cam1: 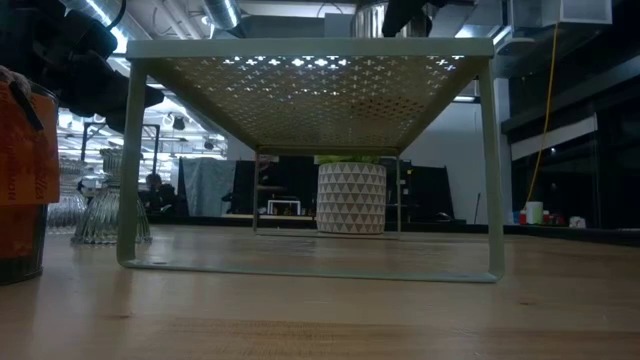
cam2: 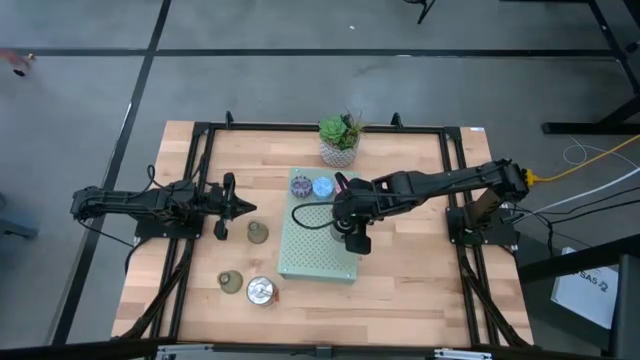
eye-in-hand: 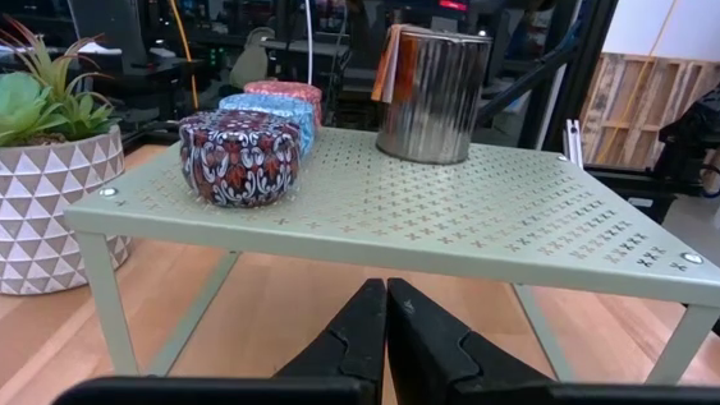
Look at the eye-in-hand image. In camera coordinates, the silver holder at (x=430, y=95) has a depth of two hundred eighty-five millimetres.
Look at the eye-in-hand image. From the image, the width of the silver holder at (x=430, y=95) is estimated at sixty-two millimetres.
